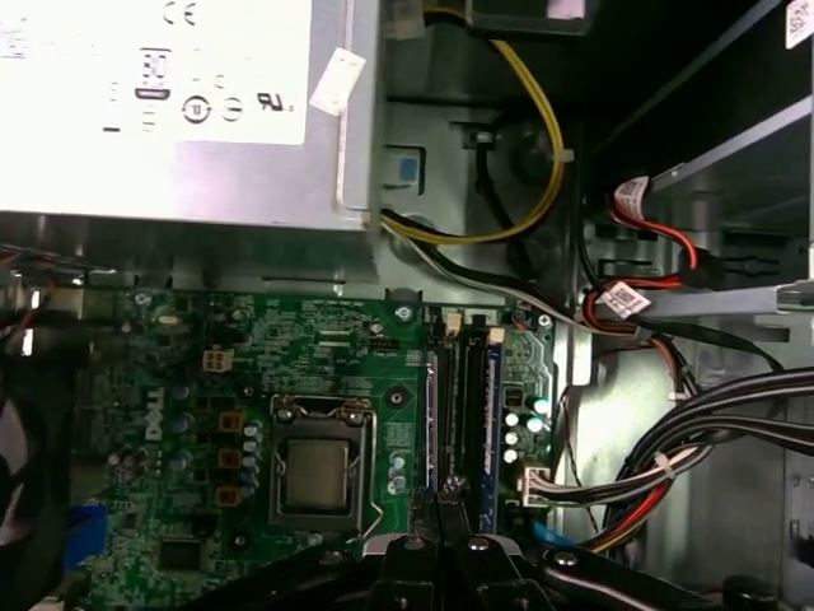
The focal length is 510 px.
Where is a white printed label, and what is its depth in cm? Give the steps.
Position in the image: (628, 196)
Opposite edges: (627, 214), (632, 180)
Size in pixels = √((632 - 627)² + (214 - 180)²) = 34 px
Actual size ≈ 1.4 cm
Distance = focal length × actual size / size in pixels = 510 × 1.4 / 34 = 21.0 cm
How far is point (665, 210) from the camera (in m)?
0.230
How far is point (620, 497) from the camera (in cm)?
20.9
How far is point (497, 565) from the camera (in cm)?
9.7
